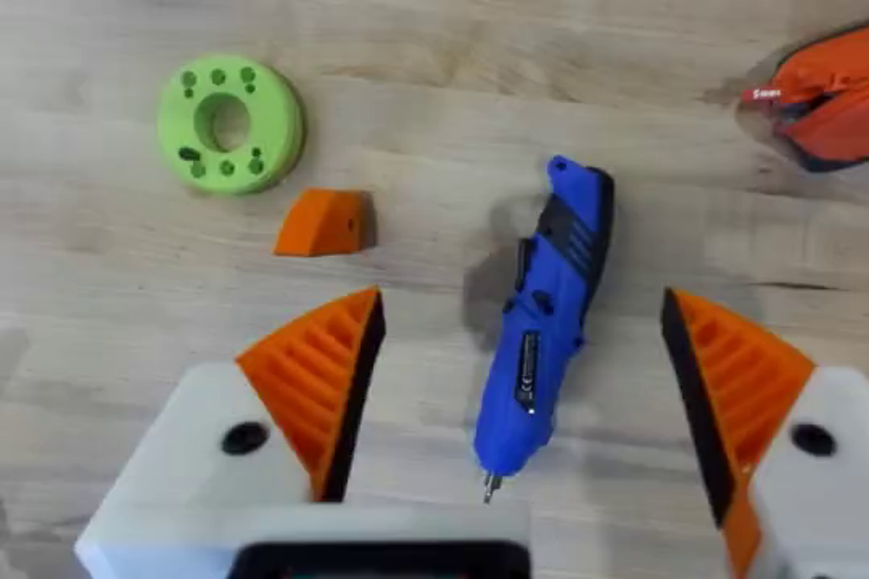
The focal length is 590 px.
Query: Would a 20 cm slot accommodate the lime-green disc at (222, 78) widthwise? Format: JSON
Result: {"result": true}
Query: Give me the range from the camera to the blue screwdriver at (564, 254). Measure in centimeters. Format: JSON
Result: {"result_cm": 35.6}
Query: What is the true 3D distance from the lime-green disc at (222, 78) to the blue screwdriver at (564, 254) in centimeters? Format: JSON
Result: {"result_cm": 24.7}
